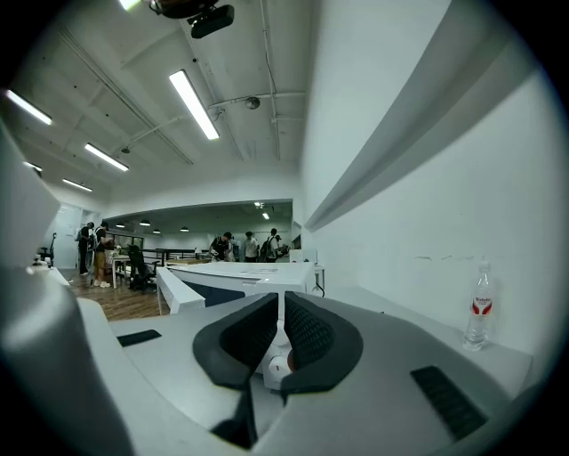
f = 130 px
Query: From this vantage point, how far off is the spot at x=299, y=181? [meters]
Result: Around 2.910 meters
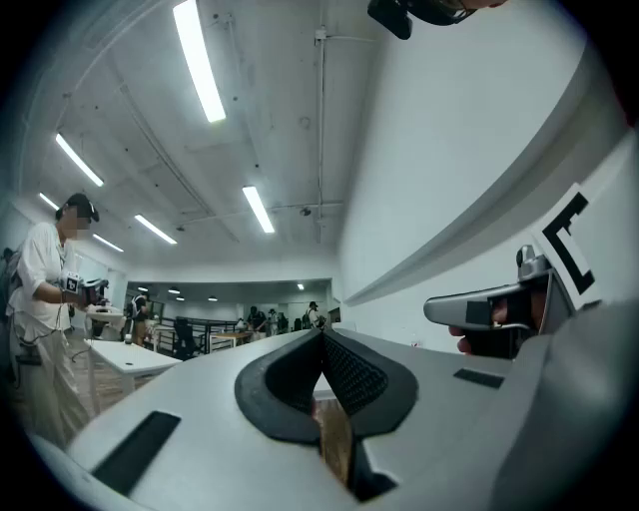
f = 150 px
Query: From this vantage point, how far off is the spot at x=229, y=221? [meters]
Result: Around 3.226 meters
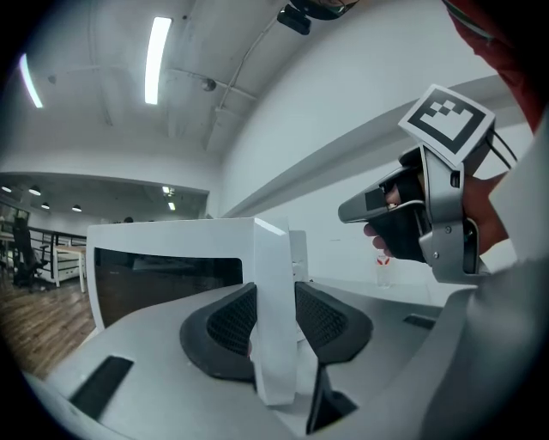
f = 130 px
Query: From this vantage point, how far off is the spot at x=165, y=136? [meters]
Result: Around 2.012 meters
